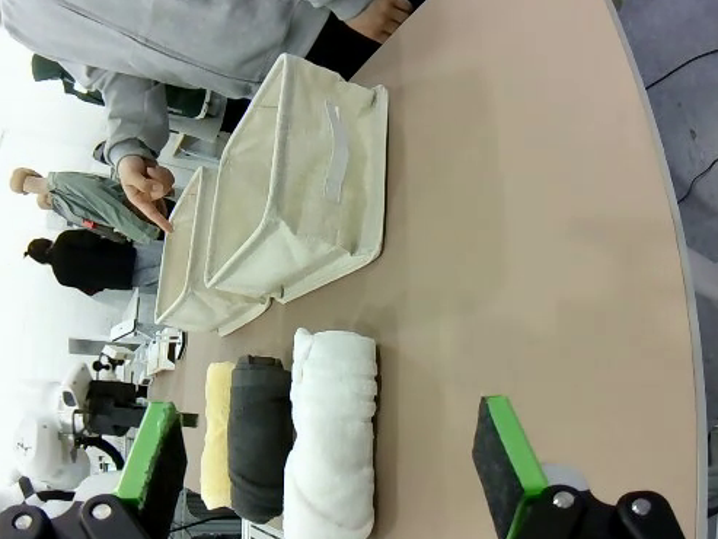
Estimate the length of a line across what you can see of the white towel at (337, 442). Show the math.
Physical size ≈ 7.1 cm
Opposite edges: (296, 441), (372, 444)
Apparent size = sqrt((372 - 296)^2 + (444 - 441)^2) = 76 px
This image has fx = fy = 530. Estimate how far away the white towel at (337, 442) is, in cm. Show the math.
Distance from the camera = focal length * physical size / apparent size = 530 * 7.1 / 76 = 49.5 cm
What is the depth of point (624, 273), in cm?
29.6
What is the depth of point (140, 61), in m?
0.733
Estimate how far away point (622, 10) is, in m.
1.262
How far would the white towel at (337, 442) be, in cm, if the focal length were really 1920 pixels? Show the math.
Distance from the camera = focal length * physical size / apparent size = 1920 * 7.1 / 76 = 179.4 cm
